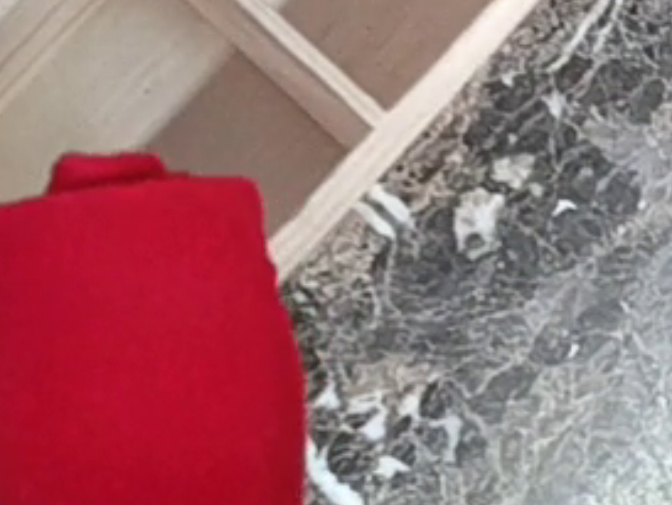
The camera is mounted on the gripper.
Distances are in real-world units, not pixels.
How far is pixel 65,20 away from pixel 535,309? Answer in a sentence.
The actual distance between pixel 65,20 and pixel 535,309 is close to 13.3 centimetres.
How far is pixel 52,484 away from pixel 6,35? Answer in a sentence.
The actual distance between pixel 52,484 and pixel 6,35 is close to 12.8 centimetres.
How far is pixel 535,264 away from pixel 459,134? Answer in a sentence.
The actual distance between pixel 535,264 and pixel 459,134 is close to 3.7 centimetres.
